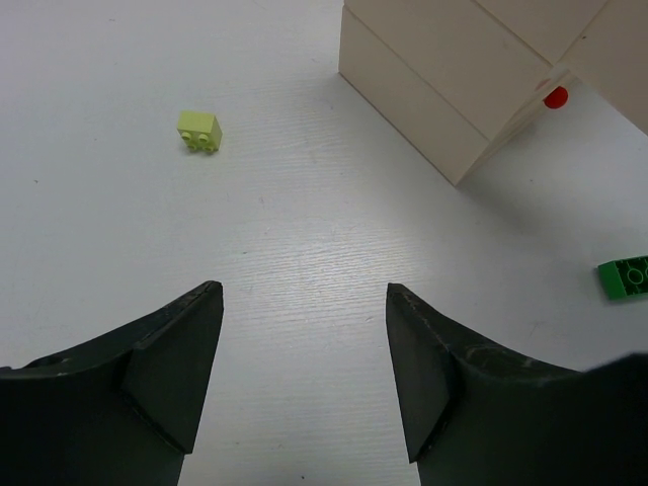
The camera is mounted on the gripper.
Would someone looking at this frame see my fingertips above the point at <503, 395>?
Yes

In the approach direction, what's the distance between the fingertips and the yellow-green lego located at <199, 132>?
222 millimetres

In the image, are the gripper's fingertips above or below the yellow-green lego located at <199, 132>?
Below

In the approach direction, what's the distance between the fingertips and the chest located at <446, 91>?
195 millimetres

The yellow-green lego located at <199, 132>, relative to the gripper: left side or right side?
Left

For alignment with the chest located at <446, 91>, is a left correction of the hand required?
No

